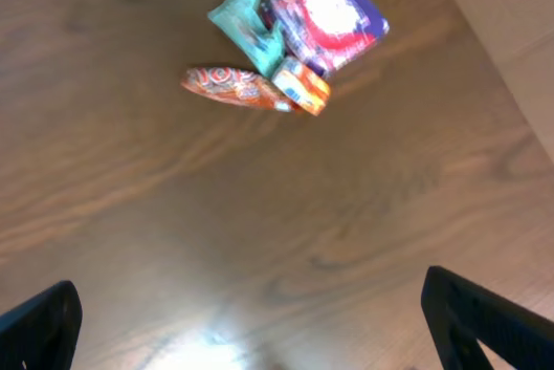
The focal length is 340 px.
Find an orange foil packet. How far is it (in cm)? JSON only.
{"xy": [231, 86], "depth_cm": 46.8}
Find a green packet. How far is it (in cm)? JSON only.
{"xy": [235, 17], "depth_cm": 45.4}
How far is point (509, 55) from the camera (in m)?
0.499
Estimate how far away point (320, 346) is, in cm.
44.9
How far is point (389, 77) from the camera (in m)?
0.509
